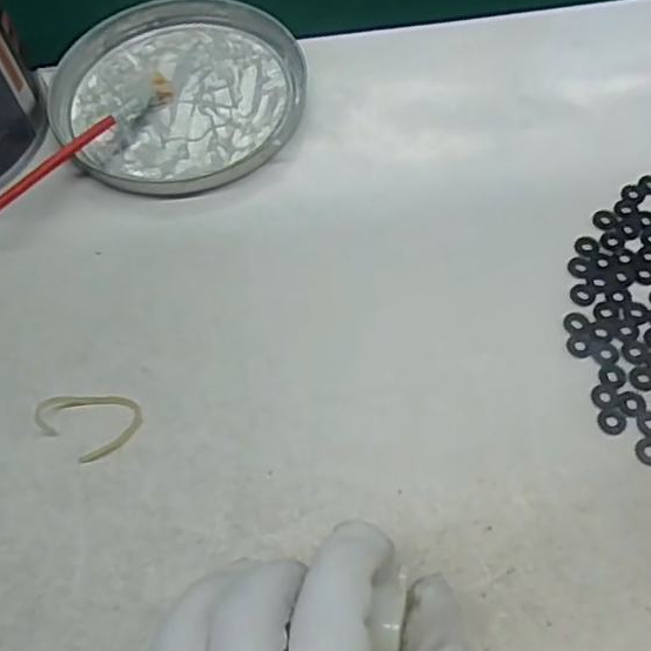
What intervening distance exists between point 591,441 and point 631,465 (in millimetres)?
16

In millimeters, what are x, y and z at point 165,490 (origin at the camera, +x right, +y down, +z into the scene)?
(-61, 63, 261)

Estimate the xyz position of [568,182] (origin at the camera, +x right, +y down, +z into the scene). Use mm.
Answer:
(114, -67, 323)

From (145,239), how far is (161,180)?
0.116 ft

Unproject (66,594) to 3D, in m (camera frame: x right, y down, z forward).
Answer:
(-0.092, 0.095, 0.244)

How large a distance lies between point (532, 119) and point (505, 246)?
76 mm

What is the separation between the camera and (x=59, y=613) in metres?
0.242

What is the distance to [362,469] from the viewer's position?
262mm

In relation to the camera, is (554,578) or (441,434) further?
(441,434)

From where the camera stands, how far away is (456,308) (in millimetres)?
294

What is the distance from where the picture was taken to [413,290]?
30.1 cm

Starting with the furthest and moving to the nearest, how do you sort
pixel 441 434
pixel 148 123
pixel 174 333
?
1. pixel 148 123
2. pixel 174 333
3. pixel 441 434

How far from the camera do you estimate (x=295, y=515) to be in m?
0.254

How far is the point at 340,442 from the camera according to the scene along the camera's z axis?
268mm

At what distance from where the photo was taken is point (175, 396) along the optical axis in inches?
11.04

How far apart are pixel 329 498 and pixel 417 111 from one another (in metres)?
0.203

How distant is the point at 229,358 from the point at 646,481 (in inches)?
6.61

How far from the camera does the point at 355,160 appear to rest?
0.342 m

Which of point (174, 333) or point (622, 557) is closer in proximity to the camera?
point (622, 557)

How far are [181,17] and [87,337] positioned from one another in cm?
20.7

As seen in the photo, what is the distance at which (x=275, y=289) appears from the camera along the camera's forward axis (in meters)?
0.303

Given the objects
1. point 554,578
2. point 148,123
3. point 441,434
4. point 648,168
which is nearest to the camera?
point 554,578

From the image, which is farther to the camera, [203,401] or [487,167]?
[487,167]
